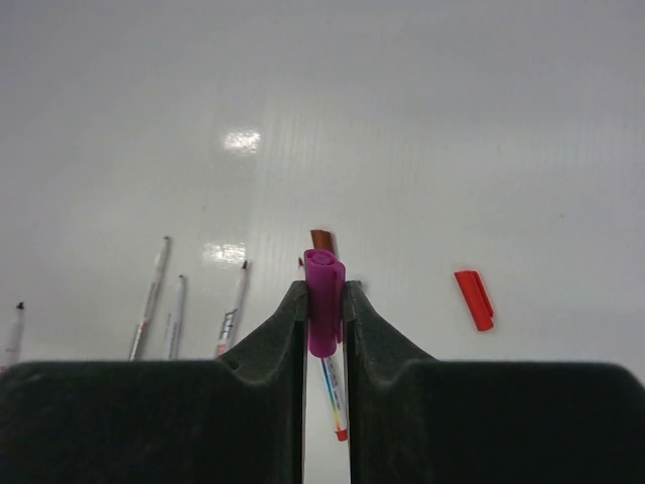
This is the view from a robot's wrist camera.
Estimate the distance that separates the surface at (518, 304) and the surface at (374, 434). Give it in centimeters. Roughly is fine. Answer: Best guess: 23 centimeters.
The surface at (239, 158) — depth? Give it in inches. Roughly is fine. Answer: The camera is 13 inches from the surface at (239, 158).
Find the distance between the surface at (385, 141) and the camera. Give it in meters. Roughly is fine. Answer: Roughly 0.29 meters from the viewpoint.
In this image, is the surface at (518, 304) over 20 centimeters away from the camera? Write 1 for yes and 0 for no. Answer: 1
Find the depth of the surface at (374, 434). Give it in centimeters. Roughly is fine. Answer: I'd estimate 6 centimeters.
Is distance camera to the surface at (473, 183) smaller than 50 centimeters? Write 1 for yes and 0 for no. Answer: 1
